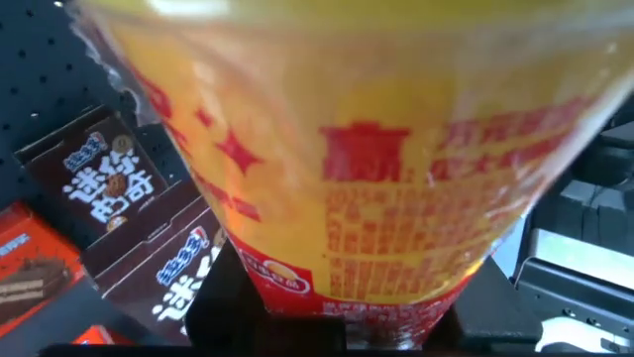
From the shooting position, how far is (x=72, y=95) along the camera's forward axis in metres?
0.314

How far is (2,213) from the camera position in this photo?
293mm

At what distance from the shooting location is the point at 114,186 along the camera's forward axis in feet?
1.123

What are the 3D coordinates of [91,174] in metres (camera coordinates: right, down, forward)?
(-0.229, -0.009, 0.325)

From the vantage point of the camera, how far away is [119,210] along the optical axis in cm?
34.9

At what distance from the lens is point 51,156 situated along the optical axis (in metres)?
0.298

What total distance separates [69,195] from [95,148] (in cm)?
5.3

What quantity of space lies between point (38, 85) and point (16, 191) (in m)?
0.102

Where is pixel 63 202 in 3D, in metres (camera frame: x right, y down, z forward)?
(-0.251, 0.020, 0.317)

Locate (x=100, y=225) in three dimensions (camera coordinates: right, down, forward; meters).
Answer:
(-0.229, 0.045, 0.339)

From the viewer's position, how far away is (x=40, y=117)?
0.983 ft

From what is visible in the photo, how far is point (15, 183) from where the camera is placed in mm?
298

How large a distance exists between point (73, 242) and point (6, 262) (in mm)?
52

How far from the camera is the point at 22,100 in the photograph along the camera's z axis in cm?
28.8

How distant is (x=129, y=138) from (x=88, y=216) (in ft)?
0.298

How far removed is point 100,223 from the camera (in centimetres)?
33.9
